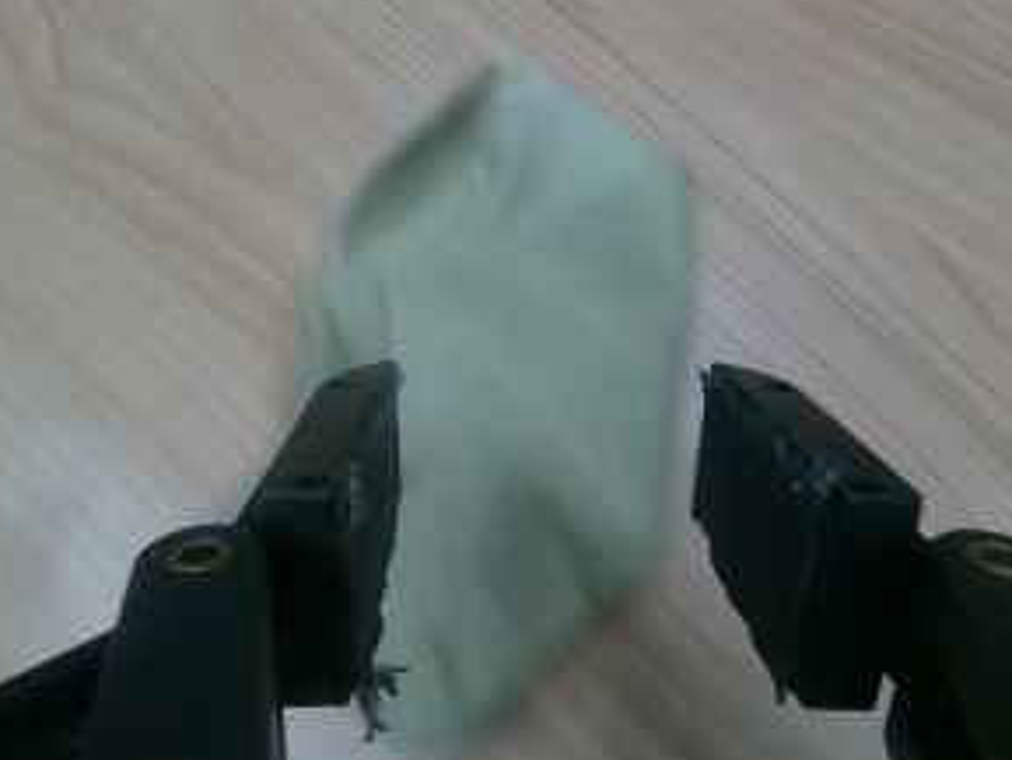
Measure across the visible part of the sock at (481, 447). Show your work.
Physical size ≈ 15.6 cm
Edge pixels: (451, 745), (521, 72)
Apparent size = sqrt((521 - 451)^2 + (745 - 72)^2) = 677 px
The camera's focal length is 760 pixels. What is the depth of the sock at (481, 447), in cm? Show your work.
Distance = focal length * physical size / apparent size = 760 * 15.6 / 677 = 17.5 cm
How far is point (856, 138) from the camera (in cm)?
18.0
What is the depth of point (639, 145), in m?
0.183
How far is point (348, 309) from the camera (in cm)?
17.2
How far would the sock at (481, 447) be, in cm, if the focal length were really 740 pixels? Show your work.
Distance = focal length * physical size / apparent size = 740 * 15.6 / 677 = 17.1 cm
